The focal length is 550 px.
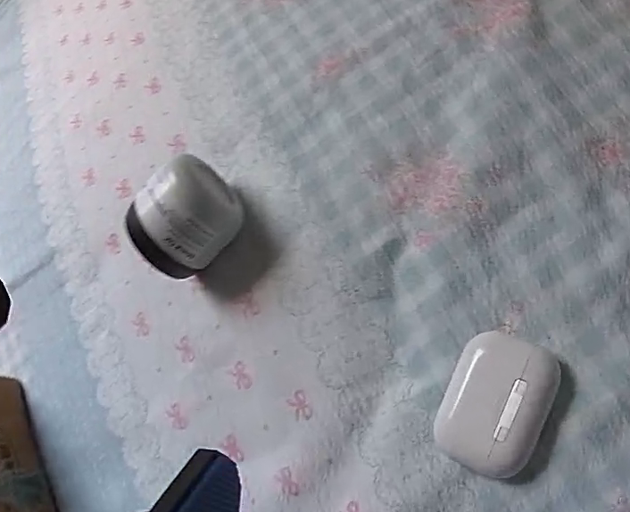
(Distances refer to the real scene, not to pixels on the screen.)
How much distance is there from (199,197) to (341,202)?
7.0 cm

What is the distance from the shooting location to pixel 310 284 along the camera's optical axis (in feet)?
0.885

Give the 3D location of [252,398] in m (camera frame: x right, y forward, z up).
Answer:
(-0.034, 0.270, -0.070)

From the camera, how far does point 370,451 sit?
9.24 inches

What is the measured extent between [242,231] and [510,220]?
141 millimetres

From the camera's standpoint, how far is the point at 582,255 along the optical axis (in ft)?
0.695

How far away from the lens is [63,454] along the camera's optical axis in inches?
12.75

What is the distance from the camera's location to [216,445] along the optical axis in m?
0.272

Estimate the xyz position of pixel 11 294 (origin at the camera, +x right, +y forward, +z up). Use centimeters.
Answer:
(-24.1, 37.8, -2.3)

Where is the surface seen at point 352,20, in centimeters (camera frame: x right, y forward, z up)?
(1.5, 30.1, 13.7)

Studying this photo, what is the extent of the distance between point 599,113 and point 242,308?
201mm

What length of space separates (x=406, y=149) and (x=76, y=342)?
0.242 metres

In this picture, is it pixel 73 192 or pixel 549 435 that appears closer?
pixel 549 435

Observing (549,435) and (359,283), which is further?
(359,283)

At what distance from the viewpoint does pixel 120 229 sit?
339 mm

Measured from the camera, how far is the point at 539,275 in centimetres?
21.9

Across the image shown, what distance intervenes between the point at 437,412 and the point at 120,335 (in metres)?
0.201

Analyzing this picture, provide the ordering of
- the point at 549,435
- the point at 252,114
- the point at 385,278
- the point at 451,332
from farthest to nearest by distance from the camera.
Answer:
the point at 252,114, the point at 385,278, the point at 451,332, the point at 549,435

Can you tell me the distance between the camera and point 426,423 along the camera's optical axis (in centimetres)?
22.7

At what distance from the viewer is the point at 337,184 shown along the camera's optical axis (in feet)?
0.907

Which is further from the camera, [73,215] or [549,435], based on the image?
[73,215]

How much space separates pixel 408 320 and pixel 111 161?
0.777 feet

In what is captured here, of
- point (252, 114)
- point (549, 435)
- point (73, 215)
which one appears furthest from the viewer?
point (73, 215)
